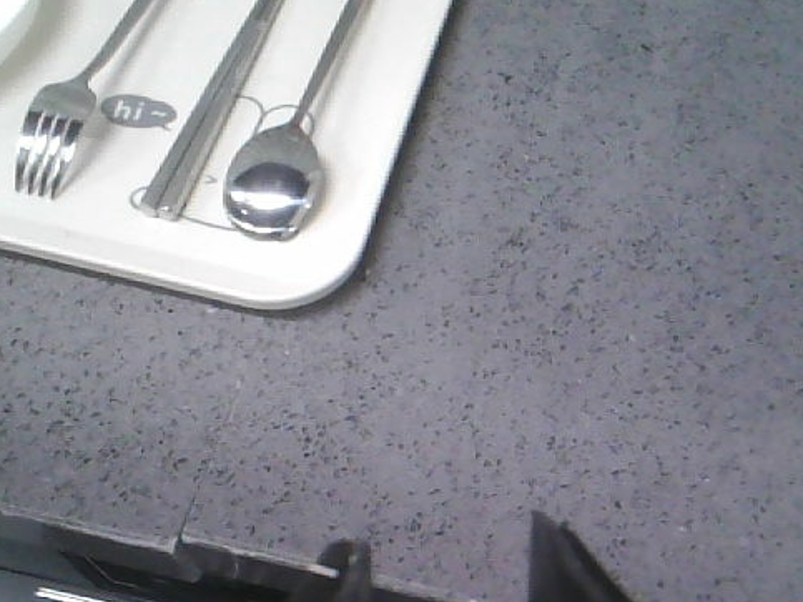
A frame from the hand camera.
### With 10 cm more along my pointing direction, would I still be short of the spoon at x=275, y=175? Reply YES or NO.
YES

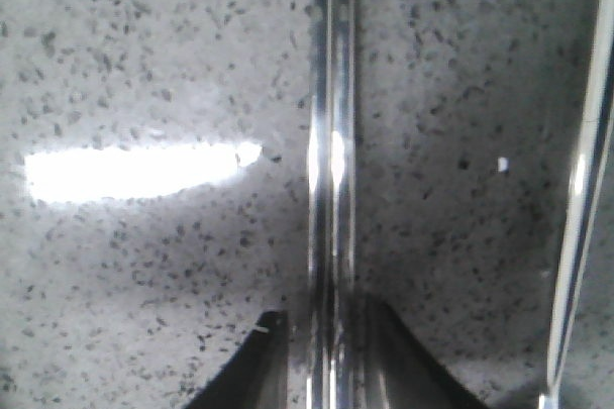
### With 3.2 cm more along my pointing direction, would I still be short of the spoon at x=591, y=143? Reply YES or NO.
NO

